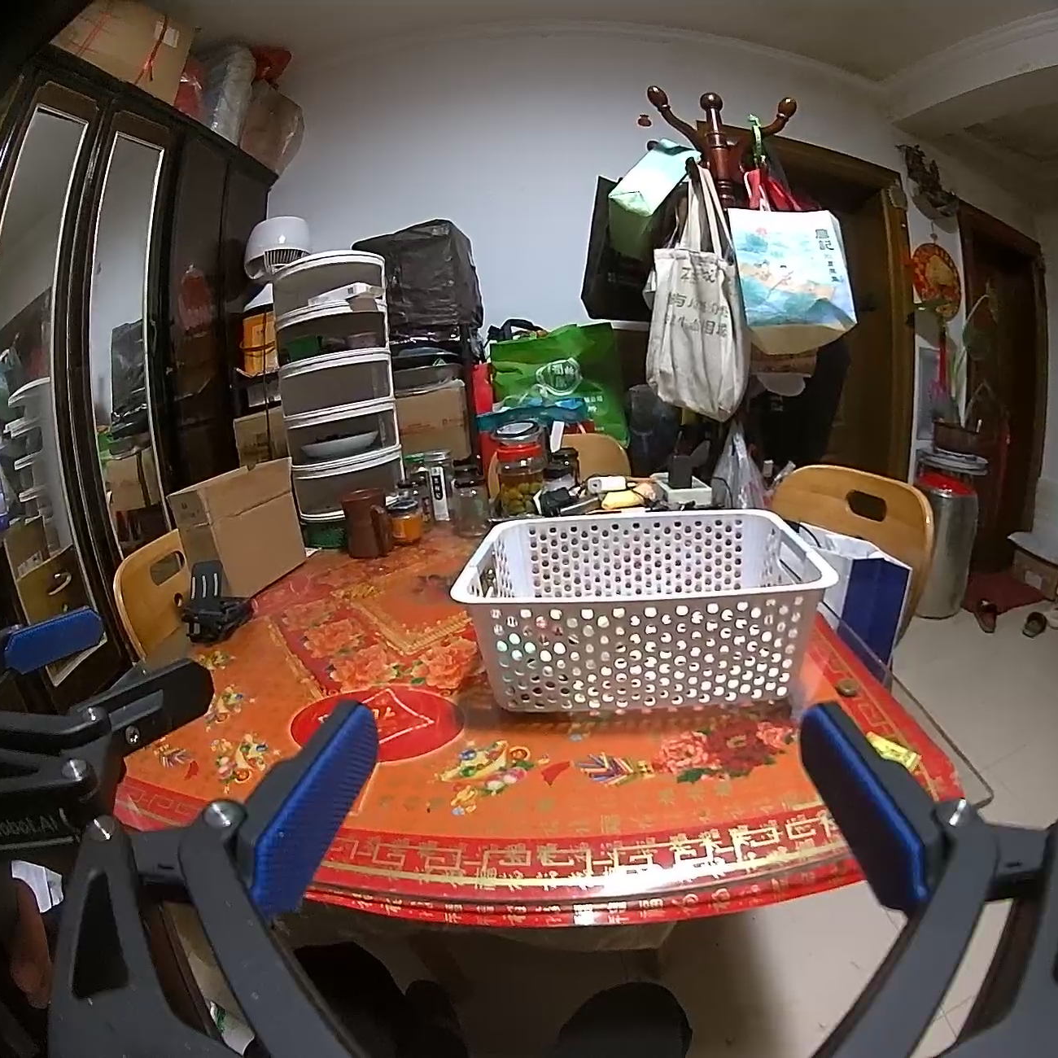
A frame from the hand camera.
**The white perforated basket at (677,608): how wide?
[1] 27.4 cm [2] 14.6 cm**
1

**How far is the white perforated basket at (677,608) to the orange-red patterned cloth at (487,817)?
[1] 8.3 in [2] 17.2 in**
1

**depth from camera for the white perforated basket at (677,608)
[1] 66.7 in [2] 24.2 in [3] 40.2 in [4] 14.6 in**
4

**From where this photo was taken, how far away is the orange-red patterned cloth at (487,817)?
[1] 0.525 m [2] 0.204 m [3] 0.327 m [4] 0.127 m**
3

